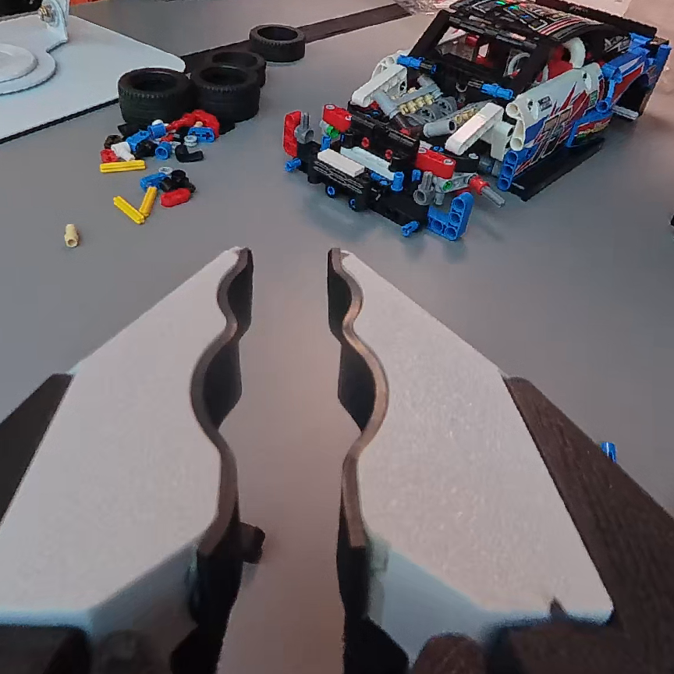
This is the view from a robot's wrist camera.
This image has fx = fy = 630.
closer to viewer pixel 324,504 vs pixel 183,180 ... pixel 324,504
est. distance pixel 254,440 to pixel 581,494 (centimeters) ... 15
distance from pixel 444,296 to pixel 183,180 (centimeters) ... 15
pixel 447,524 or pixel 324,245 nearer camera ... pixel 447,524
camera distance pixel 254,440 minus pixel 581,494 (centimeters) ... 13
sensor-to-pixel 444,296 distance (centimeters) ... 28
